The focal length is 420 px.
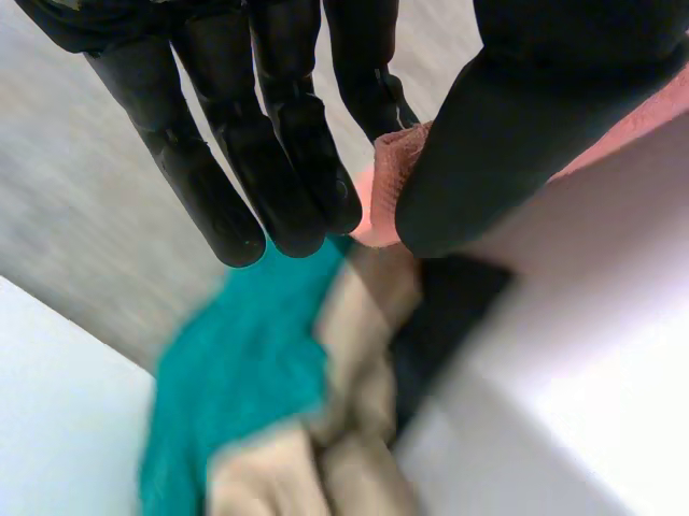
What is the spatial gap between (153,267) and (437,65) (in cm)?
52.0

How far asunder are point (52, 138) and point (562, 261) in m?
0.58

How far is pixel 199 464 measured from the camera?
0.26m

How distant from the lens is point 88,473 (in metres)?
0.38

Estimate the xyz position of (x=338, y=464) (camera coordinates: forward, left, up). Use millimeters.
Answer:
(247, 4, -120)

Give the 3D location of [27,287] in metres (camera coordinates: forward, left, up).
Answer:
(0.540, 0.410, -0.034)

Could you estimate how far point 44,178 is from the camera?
521 millimetres

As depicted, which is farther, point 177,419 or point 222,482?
point 177,419

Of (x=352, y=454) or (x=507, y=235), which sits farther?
(x=507, y=235)

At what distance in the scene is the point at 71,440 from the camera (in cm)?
40.0

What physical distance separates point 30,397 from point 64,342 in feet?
0.39

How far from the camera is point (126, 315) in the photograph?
0.59 metres

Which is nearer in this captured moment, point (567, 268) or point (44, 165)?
point (567, 268)

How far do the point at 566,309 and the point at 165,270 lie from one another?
51.2cm

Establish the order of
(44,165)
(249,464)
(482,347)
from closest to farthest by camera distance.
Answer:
(249,464), (482,347), (44,165)

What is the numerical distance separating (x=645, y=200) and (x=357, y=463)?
0.26 m

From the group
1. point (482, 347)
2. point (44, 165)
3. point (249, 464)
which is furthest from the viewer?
point (44, 165)

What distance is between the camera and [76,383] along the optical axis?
473mm

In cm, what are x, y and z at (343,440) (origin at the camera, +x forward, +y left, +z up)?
(26.2, 0.1, -11.1)

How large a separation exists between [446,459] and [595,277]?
149 millimetres

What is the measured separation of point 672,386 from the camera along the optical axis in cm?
20.0

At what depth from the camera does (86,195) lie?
54.0cm

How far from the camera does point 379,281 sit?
0.963 feet
